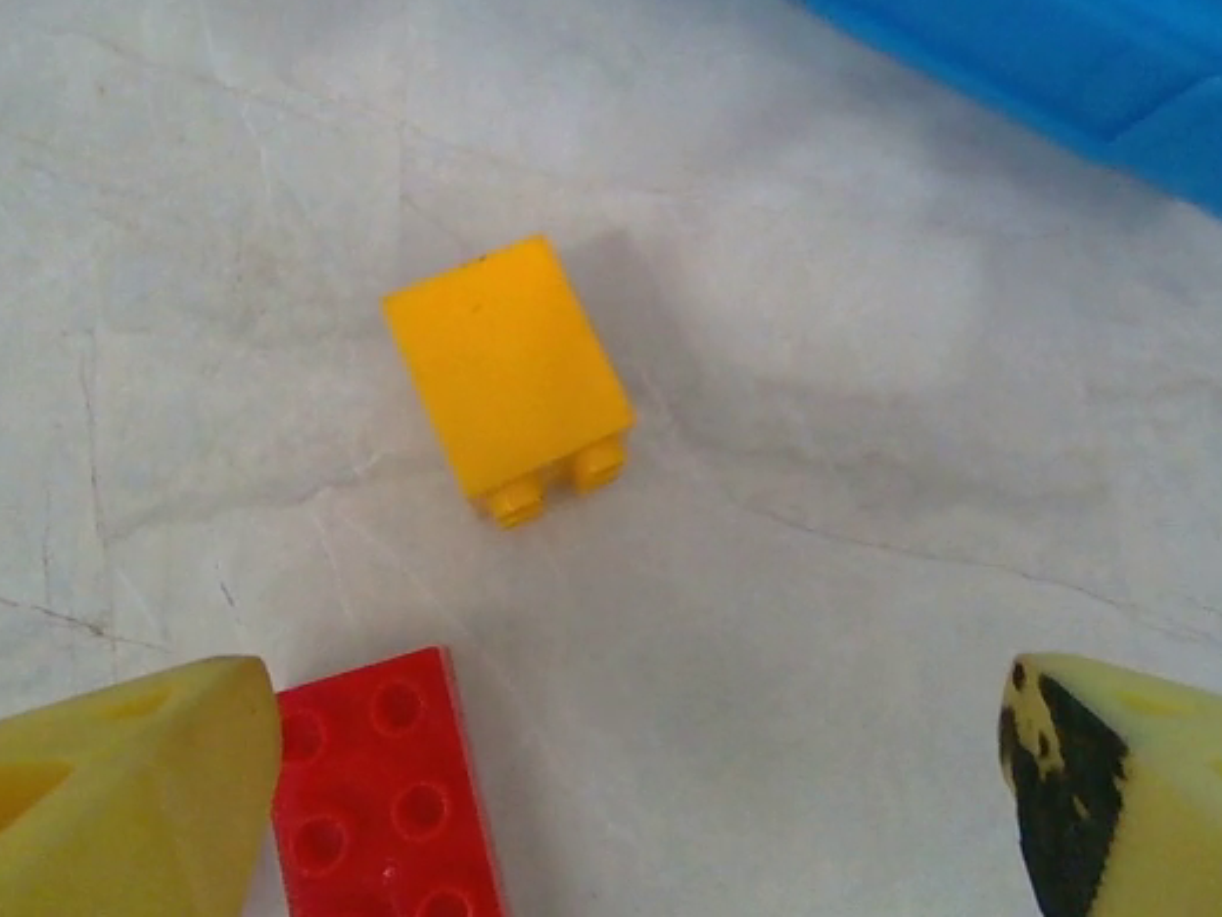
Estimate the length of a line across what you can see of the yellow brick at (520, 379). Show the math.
Actual size ≈ 3.1 cm
Endpoints: (431, 420), (600, 343)
Apparent size = √((600 − 431)² + (420 − 343)²) = 186 px
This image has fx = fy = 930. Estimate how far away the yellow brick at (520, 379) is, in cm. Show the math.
Distance = focal length × actual size ÷ apparent size = 930 × 3.1 ÷ 186 = 15.5 cm
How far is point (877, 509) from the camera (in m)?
0.19
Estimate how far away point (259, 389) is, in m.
0.18
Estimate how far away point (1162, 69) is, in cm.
16.6
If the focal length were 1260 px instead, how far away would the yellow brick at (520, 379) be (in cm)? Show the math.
Distance = focal length × actual size ÷ apparent size = 1260 × 3.1 ÷ 186 = 21.0 cm
